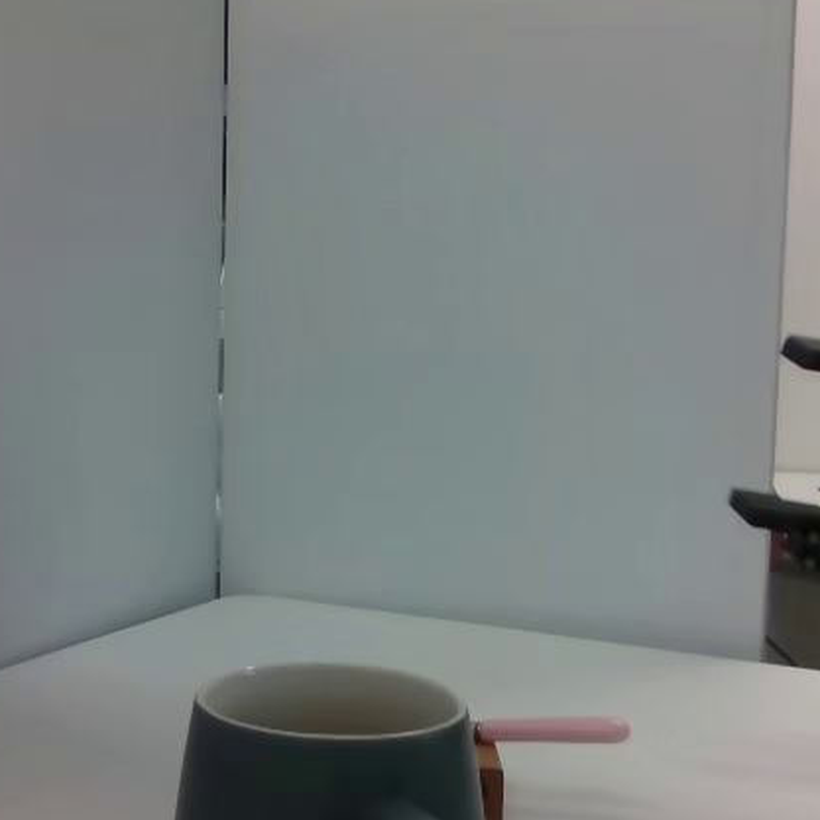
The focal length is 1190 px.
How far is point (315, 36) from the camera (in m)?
0.91
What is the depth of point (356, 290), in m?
0.91
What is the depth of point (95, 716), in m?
0.63
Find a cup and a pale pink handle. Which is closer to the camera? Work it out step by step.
Cup: pixel (327, 799), depth ≈ 29.4 cm
Pale pink handle: pixel (502, 730), depth ≈ 50.4 cm
Comparison: 29.4 < 50.4
Closer: cup
